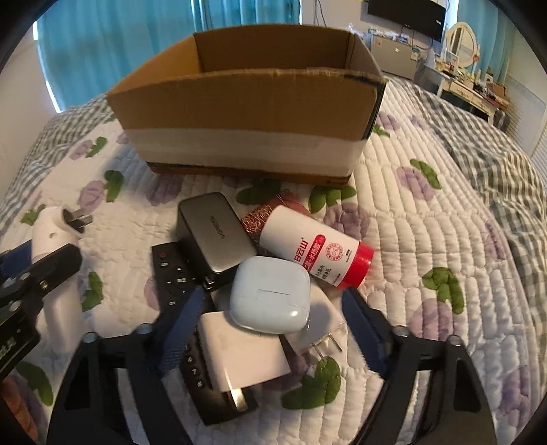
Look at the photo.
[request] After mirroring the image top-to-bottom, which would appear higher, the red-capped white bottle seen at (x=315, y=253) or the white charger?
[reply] The white charger.
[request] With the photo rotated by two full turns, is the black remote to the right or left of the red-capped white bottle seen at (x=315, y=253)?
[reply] Left.
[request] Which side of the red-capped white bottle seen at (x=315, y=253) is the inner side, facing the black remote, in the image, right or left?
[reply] Left.
